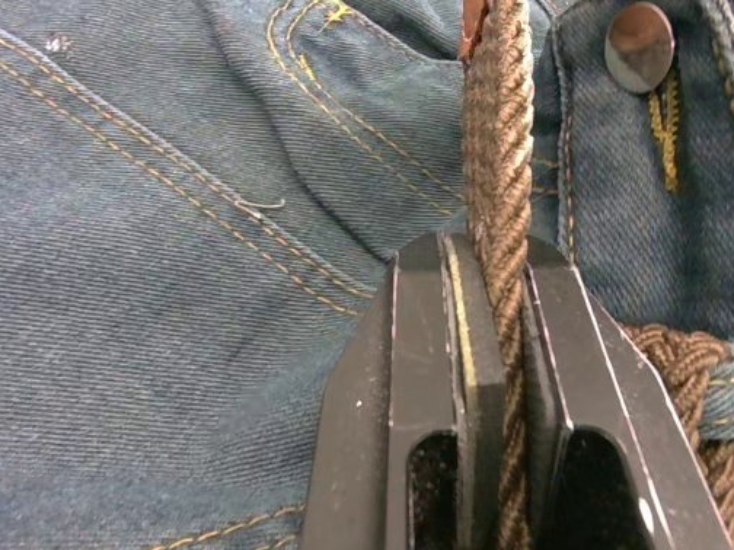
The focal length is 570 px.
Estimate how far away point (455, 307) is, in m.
0.07
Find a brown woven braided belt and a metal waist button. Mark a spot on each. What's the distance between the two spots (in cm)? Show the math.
Brown woven braided belt: at (497, 137), depth ≈ 7.7 cm
Metal waist button: at (638, 45), depth ≈ 10.1 cm
Gap in the image plane ≈ 3.4 cm
Depth gap = 10.1 - 7.7 = 2.4 cm
Total distance = √(gap in the image plane² + depth gap²) = √(3.4² + 2.4²) = 4.2 cm
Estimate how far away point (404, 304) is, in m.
0.07
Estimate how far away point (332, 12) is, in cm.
17.6
